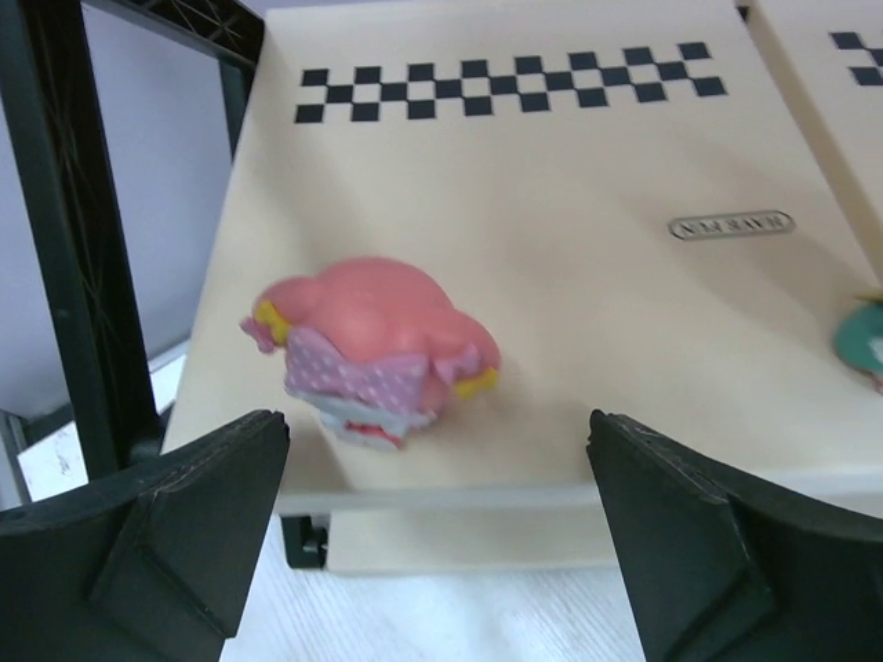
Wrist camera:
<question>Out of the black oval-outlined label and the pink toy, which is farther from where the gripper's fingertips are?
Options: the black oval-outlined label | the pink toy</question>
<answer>the black oval-outlined label</answer>
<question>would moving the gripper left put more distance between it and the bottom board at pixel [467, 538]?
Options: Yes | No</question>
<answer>Yes</answer>
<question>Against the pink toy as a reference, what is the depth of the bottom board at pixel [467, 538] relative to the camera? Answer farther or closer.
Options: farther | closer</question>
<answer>farther</answer>
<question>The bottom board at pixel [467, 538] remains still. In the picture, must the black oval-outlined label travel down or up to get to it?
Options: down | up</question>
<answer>down</answer>
